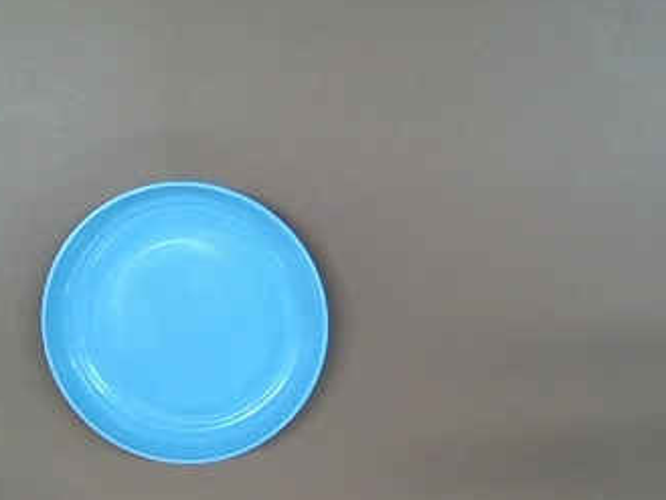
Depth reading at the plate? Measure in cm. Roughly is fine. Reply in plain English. By my estimate, the plate is 56 cm from the camera.
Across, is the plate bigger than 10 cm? Yes.
